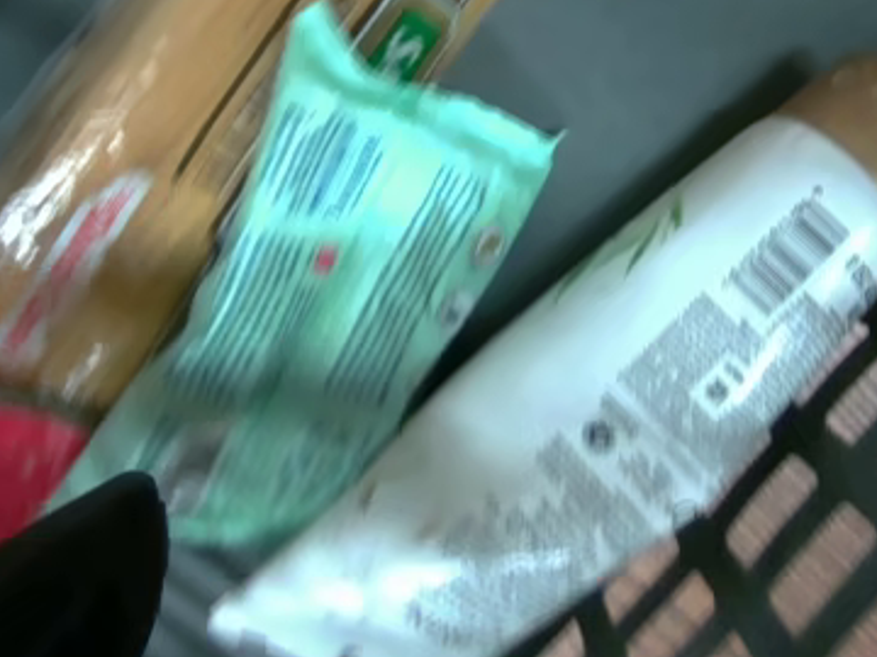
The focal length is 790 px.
1. Which side edge of the image does the gold cap at (873,105) manage to be nearer to than the teal pouch at (398,178), right or left?
right
2. In a mirror-image copy of this picture, where would the gold cap at (873,105) be relative to the teal pouch at (398,178): left or right?
left
